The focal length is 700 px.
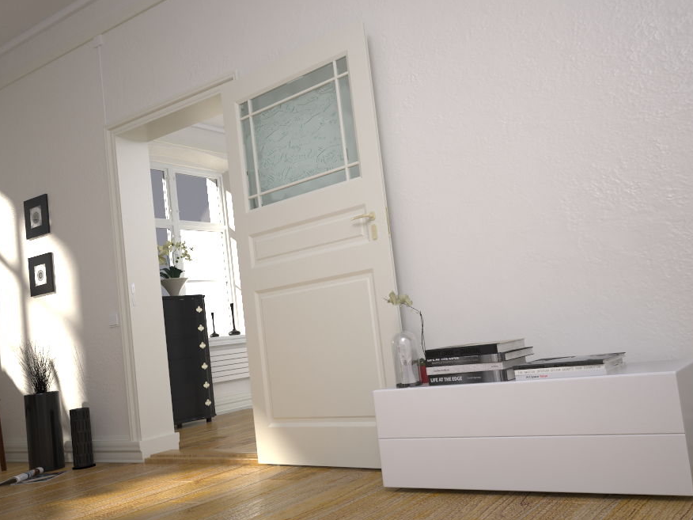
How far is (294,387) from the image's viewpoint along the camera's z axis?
3.73 metres

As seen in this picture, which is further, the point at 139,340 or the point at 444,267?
the point at 139,340

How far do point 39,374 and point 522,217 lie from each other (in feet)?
11.5

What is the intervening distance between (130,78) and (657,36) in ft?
10.9

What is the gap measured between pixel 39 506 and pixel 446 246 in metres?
2.39

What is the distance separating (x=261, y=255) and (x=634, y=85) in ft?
6.83

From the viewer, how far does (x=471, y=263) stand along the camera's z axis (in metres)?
3.24

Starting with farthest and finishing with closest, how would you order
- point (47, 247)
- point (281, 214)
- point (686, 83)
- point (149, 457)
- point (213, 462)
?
point (47, 247)
point (149, 457)
point (213, 462)
point (281, 214)
point (686, 83)

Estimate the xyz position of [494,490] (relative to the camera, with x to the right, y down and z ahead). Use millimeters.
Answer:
(555, 861, 2587)

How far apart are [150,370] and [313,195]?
1928 millimetres

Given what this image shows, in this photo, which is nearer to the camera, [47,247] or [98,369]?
[98,369]

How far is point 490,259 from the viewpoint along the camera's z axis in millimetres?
3178

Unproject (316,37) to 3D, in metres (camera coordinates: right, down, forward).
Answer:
(-0.16, -1.20, 3.81)

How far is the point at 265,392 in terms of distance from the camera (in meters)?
3.88

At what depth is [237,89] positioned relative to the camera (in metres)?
4.03

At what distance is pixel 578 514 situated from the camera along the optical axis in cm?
224

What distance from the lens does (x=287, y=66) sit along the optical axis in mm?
3759

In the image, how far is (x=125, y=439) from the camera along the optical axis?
4.68 meters

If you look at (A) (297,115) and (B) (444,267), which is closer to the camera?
(B) (444,267)

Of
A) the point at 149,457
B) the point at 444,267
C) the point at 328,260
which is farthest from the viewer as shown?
the point at 149,457

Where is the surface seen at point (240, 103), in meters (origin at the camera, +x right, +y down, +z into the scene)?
(-0.60, -0.89, 4.03)

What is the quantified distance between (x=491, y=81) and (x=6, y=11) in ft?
12.2

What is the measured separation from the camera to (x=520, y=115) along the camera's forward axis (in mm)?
3108
